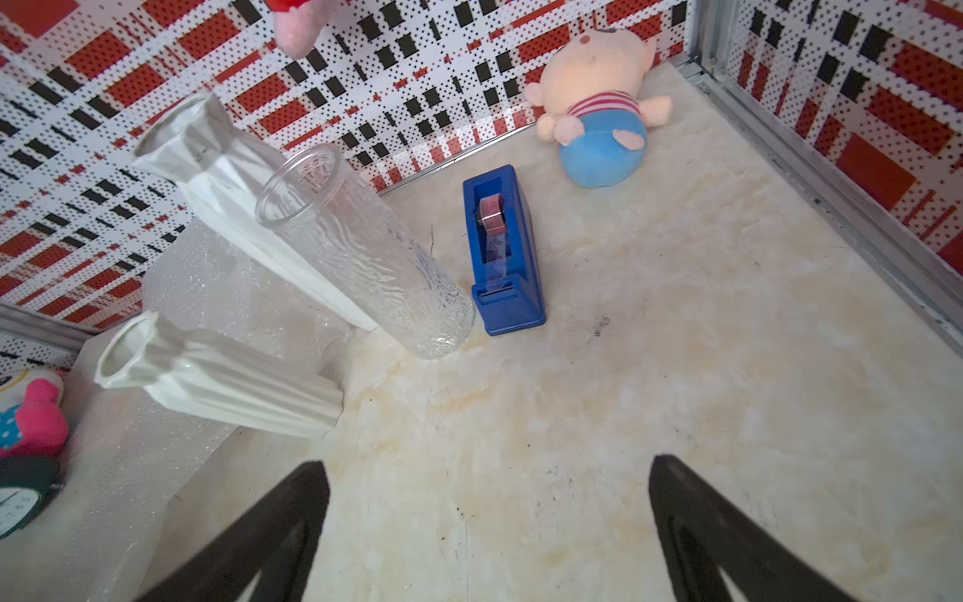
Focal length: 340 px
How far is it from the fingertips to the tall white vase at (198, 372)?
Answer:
approx. 26.9 centimetres
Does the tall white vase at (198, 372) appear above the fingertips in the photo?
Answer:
yes
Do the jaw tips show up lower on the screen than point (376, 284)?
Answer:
yes
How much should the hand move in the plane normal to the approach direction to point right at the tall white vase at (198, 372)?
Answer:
21.8 centimetres to the left, 7.4 centimetres down
